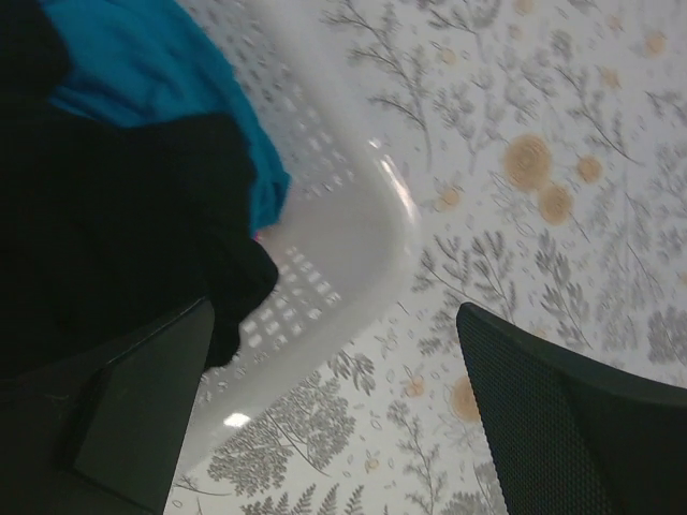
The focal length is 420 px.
At what distance from the camera does the spot at (386,409) appear in millimetres? Tell me briefly.
Roughly 310 millimeters from the viewpoint.
At what distance from the camera does the spot at (99,378) appear in millimetres? Tell me briefly.
Roughly 83 millimeters from the viewpoint.
At what distance from the camera does the spot at (172,277) appear in millimetres? Tell me briefly.
Roughly 185 millimeters from the viewpoint.
